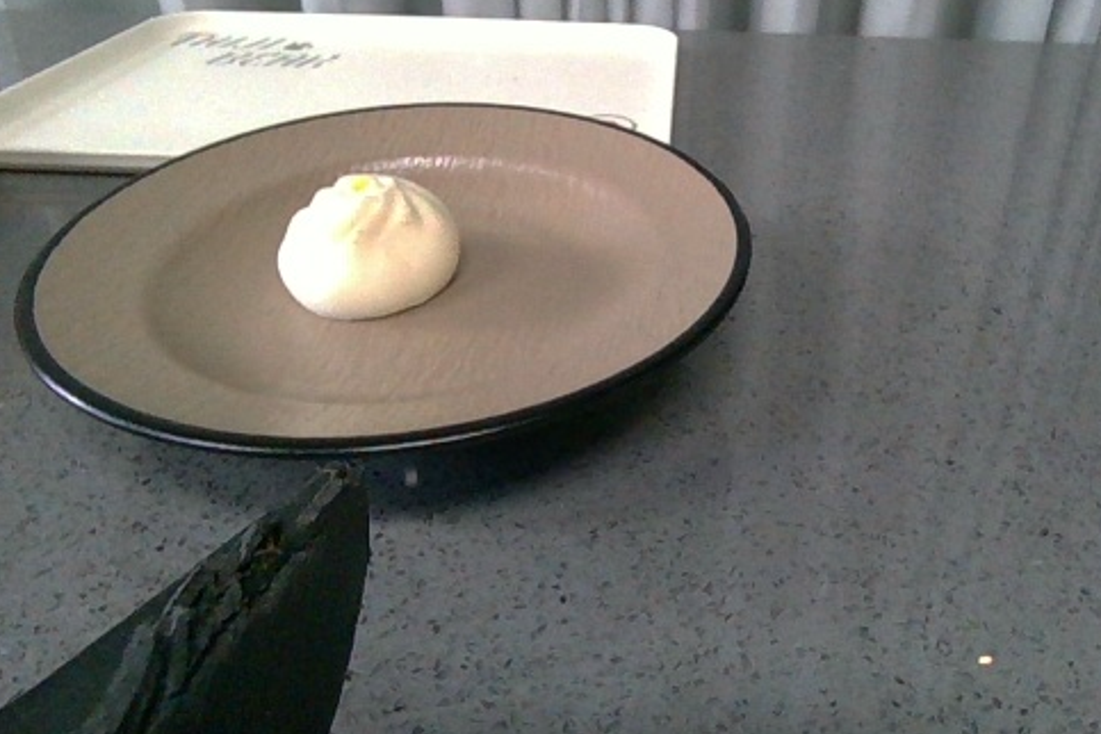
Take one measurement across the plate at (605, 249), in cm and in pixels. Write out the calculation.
True size ~ 21.5 cm
Edge pixels: (16, 316), (748, 243)
Size in the image = sqrt((748 - 16)**2 + (316 - 243)**2) = 736 px
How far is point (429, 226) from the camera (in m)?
0.302
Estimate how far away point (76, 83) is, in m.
0.574
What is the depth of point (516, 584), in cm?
23.7
